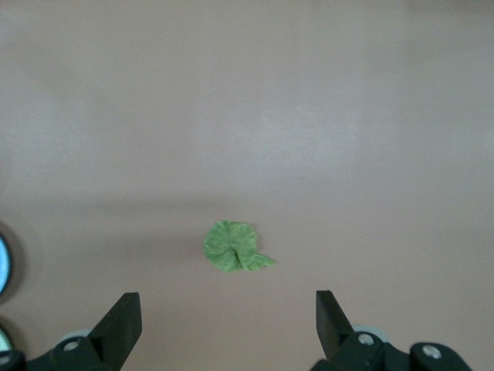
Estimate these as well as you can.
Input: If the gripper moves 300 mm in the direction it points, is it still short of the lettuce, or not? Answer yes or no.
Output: yes
